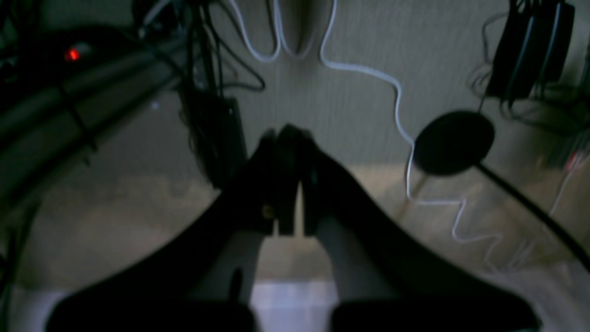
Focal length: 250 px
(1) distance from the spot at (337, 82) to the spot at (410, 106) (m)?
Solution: 0.184 m.
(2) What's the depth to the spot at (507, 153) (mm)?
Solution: 671 mm.
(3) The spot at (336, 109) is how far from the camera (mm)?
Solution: 539 mm.
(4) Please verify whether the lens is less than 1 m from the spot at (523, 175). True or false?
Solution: True.
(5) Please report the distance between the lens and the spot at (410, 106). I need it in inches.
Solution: 22.1 in.
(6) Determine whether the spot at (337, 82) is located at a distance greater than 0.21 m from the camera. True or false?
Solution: True.
